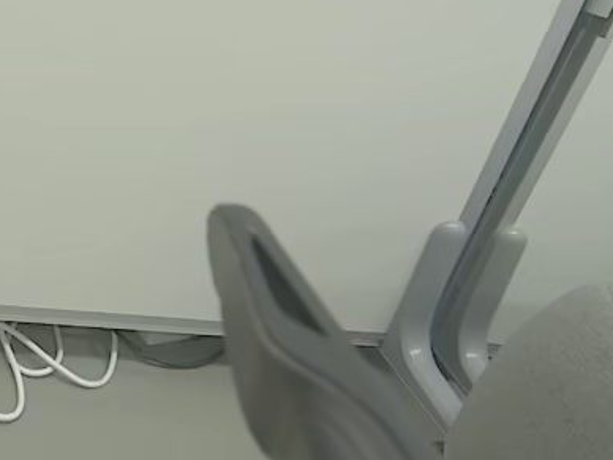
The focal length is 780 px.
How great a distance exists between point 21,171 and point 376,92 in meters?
0.362

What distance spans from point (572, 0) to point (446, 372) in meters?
0.449

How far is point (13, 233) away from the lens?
742mm

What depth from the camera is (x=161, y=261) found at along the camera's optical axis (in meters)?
0.825

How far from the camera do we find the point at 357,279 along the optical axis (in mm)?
936

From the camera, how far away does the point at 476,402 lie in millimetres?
746

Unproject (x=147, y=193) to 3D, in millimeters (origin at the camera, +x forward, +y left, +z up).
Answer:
(774, 158, 37)

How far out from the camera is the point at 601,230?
1024 millimetres

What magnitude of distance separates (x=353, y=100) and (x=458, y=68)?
111 millimetres

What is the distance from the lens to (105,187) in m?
0.752

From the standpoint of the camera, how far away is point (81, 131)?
2.332 ft

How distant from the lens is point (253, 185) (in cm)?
81.2

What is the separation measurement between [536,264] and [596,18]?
305 millimetres

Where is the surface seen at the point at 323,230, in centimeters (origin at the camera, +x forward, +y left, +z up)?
(87.9, -1.5, 0.1)

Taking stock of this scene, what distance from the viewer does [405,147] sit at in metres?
0.858

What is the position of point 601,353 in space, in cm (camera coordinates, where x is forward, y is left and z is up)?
(64.3, -20.7, -8.8)

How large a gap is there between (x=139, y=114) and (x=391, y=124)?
0.263 m
